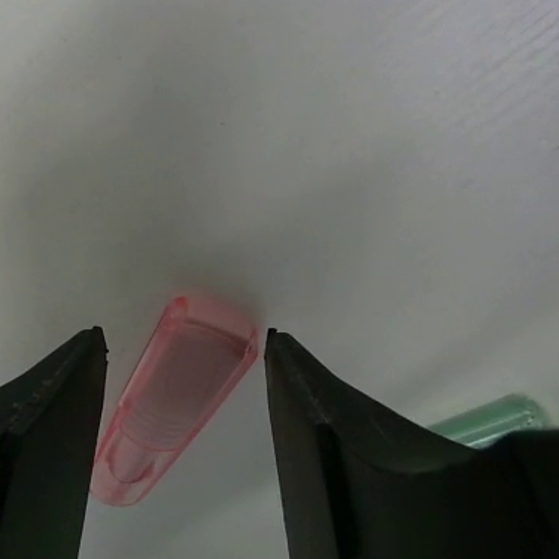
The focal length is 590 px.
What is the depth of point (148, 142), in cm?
13.4
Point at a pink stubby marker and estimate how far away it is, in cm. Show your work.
Position in the image: (201, 348)
Edges: (129, 383), (206, 423)
Size in the image = sqrt((206 - 129)^2 + (423 - 383)^2) = 87 px
Physical size ≈ 2.4 cm
Distance from the camera = focal length * physical size / size in the image = 590 * 2.4 / 87 = 16.3 cm
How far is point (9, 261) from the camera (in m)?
0.154
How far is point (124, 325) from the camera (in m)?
0.162
